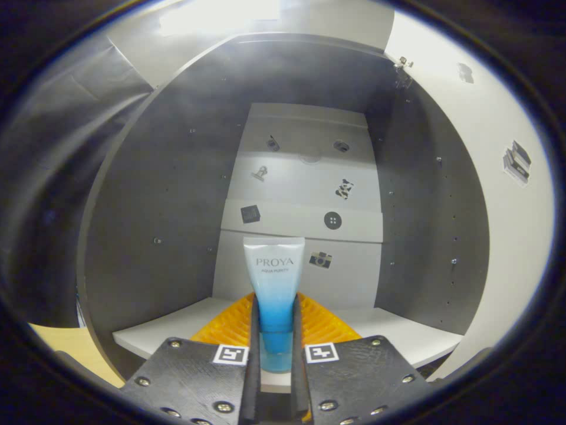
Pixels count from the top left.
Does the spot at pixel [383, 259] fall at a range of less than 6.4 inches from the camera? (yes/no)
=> no
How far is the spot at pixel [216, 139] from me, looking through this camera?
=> approximately 13.0 inches
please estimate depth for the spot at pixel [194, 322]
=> approximately 7.9 inches
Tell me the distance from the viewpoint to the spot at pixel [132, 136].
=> approximately 5.0 inches
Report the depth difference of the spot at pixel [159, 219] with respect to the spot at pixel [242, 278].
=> approximately -7.4 inches
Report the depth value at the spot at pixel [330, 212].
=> approximately 16.8 inches
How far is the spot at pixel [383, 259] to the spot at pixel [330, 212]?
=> approximately 6.9 inches
